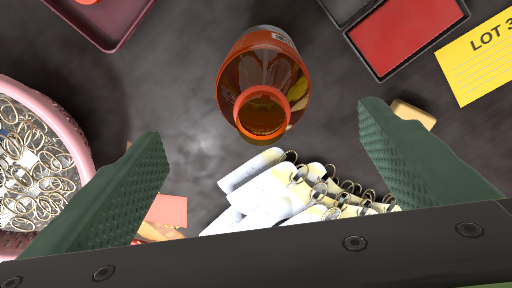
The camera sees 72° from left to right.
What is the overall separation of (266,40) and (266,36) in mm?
23

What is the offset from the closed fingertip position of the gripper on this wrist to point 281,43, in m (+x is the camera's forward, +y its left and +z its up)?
(0.078, -0.017, 0.071)

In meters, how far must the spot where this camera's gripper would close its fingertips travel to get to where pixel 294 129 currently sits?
0.249

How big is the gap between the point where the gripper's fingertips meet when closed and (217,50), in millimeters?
236

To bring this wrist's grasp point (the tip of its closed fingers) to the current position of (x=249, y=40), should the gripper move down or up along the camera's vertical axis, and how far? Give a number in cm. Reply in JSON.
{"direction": "up", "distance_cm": 7.6}

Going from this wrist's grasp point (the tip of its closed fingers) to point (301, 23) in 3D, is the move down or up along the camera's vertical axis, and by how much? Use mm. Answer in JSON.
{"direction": "up", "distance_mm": 126}

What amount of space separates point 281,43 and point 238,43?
4.3 cm

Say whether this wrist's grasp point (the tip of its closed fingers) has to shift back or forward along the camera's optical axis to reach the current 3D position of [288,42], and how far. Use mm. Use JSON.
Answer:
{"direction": "forward", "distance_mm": 110}

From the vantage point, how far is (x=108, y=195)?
128 millimetres

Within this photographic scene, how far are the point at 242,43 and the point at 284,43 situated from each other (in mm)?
32

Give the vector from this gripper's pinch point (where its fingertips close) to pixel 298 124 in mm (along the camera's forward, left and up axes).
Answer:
(241, -50, 20)

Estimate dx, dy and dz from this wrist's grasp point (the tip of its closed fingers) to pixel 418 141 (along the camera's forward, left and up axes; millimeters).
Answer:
(-64, -54, -3)

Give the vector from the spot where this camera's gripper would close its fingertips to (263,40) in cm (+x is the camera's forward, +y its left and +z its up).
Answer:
(7.4, -0.4, 7.2)

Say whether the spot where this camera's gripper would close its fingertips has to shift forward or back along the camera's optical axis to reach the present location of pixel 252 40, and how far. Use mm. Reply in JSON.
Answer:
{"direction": "forward", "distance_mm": 81}

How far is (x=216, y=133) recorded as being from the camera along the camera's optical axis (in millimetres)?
435

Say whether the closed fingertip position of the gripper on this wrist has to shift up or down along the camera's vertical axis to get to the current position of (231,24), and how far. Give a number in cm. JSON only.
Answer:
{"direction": "up", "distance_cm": 12.6}

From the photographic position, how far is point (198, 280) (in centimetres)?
6.5

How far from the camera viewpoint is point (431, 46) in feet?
1.266

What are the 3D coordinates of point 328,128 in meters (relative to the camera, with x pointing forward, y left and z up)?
(0.428, -0.088, 0.019)

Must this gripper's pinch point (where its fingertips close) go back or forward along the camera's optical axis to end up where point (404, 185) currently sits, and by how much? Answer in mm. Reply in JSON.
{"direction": "back", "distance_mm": 67}
